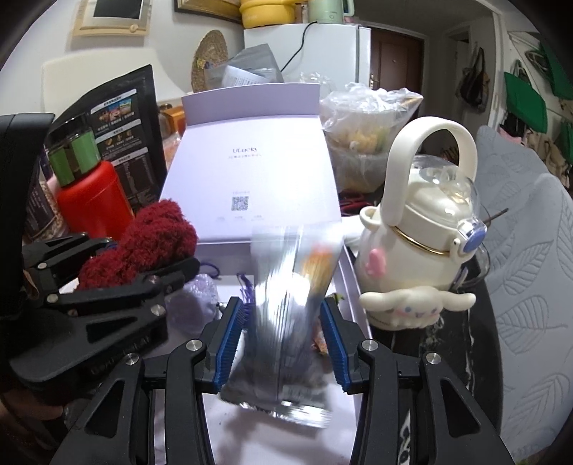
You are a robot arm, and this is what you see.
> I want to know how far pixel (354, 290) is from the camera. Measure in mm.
It's roughly 186 mm from the lens.
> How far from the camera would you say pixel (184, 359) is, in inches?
Pixel (184, 359) sits about 2.6 in away.
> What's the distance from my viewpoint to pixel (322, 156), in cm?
Around 26.8 cm.
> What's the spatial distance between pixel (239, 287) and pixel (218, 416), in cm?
I get 14.5 cm.
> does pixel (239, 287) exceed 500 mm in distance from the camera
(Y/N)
N
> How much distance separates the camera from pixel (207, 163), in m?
That's 0.270 m.
